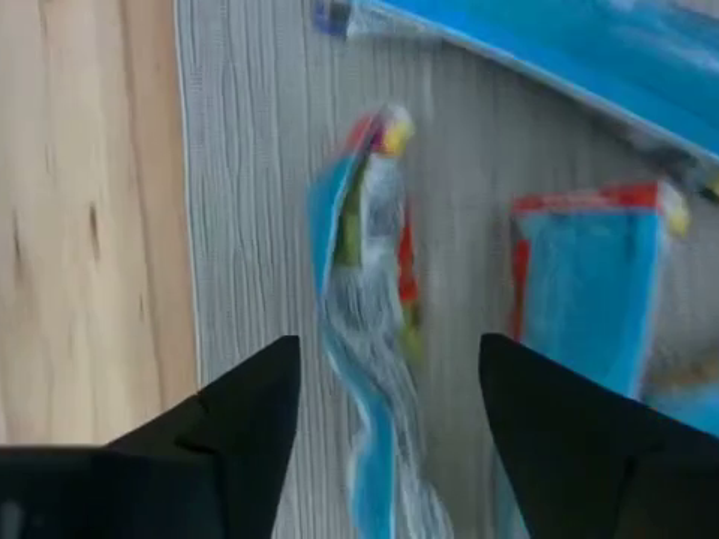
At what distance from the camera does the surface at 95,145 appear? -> 14.6 centimetres
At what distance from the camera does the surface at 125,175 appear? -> 14.6 centimetres
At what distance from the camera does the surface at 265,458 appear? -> 7.7 centimetres
